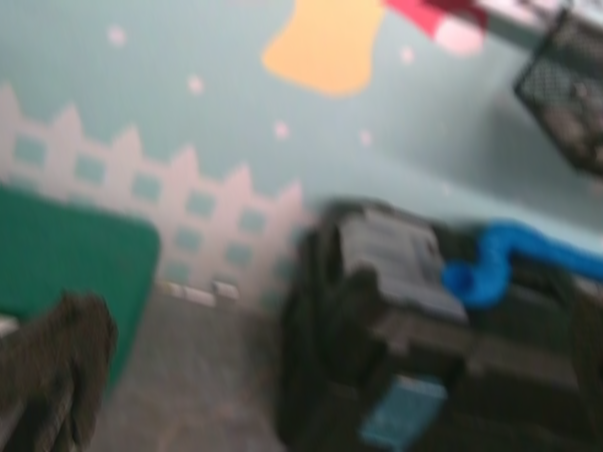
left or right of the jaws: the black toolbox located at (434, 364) Right
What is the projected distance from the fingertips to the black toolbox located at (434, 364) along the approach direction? Approx. 21.6 centimetres
